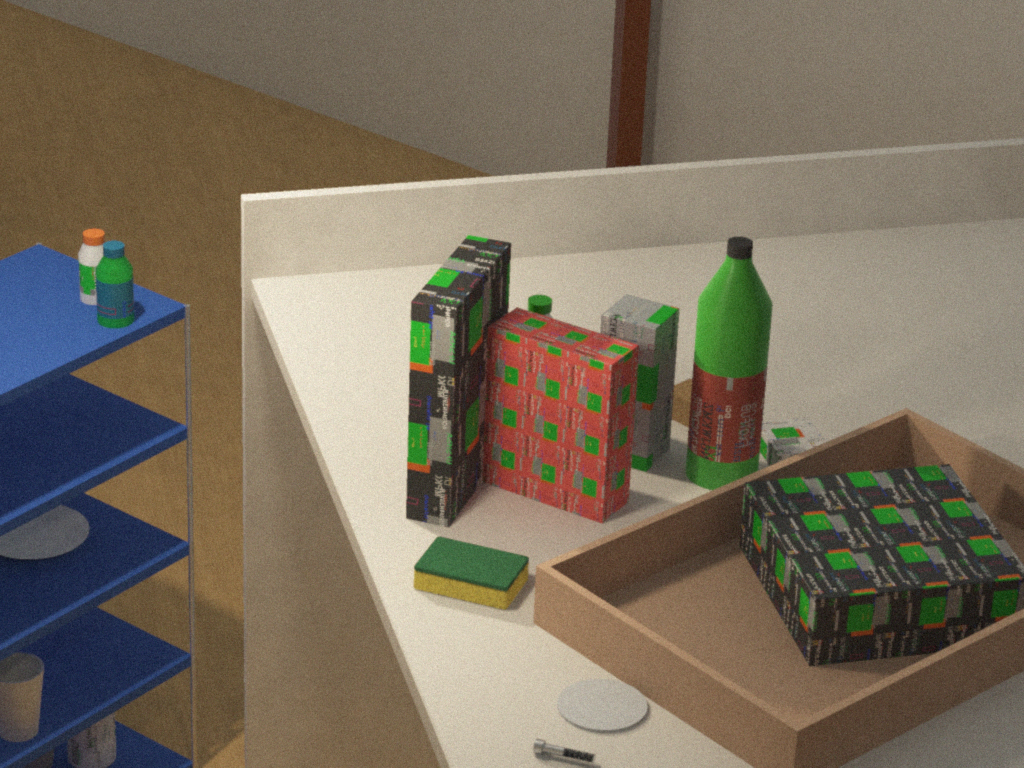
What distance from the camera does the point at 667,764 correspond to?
306.2 centimetres

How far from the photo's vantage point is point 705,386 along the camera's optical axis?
3509 mm

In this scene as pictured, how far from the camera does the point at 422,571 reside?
10.914 ft

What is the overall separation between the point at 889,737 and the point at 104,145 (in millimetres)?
3939

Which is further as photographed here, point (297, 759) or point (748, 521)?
point (297, 759)

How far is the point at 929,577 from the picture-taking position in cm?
323.5

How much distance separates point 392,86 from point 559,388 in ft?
11.117

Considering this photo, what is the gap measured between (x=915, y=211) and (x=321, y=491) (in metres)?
0.937

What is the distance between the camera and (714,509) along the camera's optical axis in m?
3.412

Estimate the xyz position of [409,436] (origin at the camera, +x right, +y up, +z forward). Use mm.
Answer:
(-118, -61, 3426)

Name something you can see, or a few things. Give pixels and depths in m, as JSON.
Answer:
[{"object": "box", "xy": [878, 562], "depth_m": 3.259}, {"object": "bolt", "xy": [561, 751], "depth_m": 3.058}]

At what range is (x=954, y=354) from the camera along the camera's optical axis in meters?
3.903

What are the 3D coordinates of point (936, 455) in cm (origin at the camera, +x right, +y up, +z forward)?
(51.2, -8.6, 357.7)

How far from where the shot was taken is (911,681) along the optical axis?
121.99 inches

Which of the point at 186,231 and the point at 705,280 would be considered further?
the point at 186,231

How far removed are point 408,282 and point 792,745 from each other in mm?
1220

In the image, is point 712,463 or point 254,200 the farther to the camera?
point 254,200

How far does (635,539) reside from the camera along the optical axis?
10.946 ft
